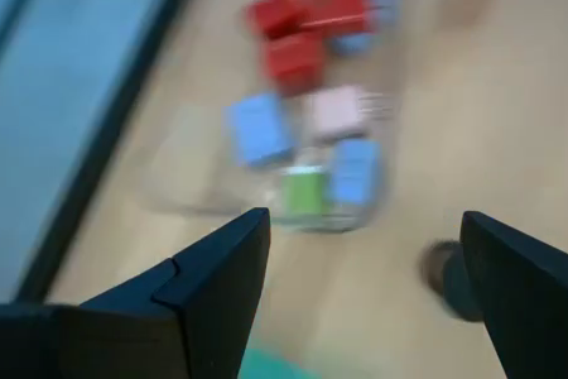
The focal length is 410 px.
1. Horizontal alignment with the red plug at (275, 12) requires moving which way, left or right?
left
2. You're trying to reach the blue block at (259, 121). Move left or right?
I'm going with left.
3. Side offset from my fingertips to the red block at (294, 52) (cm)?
3.6 centimeters left to line up with the red block at (294, 52).
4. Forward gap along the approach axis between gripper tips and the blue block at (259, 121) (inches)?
Close to 9.5 inches.
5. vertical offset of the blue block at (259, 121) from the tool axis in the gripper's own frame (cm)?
In the end effector's frame, the vertical correction needed to align with the blue block at (259, 121) is 3.7 centimeters down.
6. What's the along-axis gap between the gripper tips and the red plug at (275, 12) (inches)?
About 10.2 inches along the axis.
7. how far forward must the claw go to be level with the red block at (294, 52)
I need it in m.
Approximately 0.239 meters.
